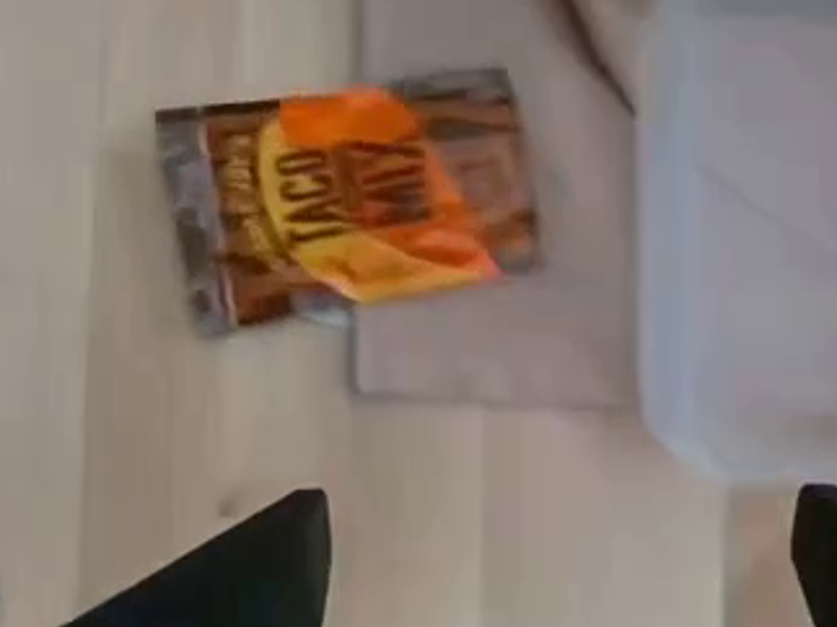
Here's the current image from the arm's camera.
Estimate the orange foil packet at <351, 187>'s real width, not how big it looks in the image. In millimetres, please. -> ~74 mm
How long is it, the orange foil packet at <351, 187>? In millimetres, please. -> ~127 mm
Give me the range from the camera to the orange foil packet at <351, 187>. In millimetres, please. -> ~291 mm
